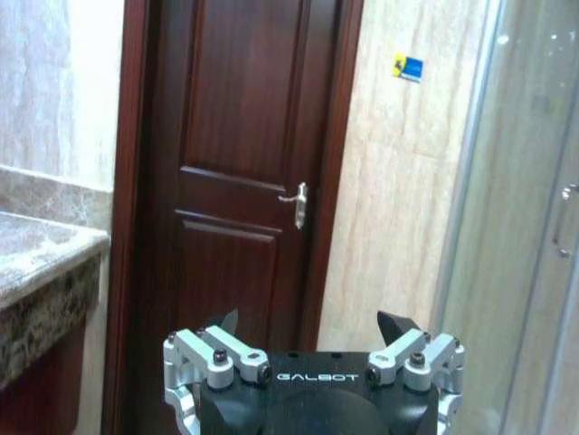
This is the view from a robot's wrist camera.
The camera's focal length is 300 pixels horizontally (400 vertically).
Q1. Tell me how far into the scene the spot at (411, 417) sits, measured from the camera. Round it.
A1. 4 inches

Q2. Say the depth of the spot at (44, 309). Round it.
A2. 29 inches

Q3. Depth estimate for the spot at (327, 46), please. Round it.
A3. 45 inches

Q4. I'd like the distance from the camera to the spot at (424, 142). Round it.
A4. 45 inches

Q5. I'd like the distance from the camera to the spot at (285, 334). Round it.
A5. 48 inches

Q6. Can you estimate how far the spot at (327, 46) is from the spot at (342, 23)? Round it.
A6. 4 inches

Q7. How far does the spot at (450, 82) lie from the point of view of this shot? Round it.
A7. 45 inches

